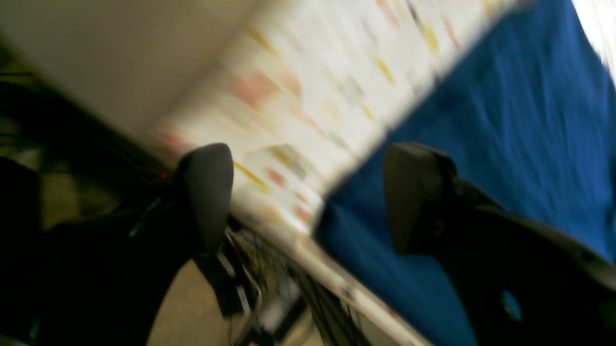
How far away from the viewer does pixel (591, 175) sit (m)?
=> 0.249 m
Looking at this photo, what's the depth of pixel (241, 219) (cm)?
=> 14.1 cm
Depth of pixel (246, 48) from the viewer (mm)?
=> 153 mm
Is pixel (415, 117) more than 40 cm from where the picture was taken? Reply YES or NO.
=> NO
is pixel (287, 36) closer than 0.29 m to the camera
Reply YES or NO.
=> YES
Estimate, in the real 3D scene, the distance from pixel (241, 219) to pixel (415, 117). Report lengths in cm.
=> 14.0 cm
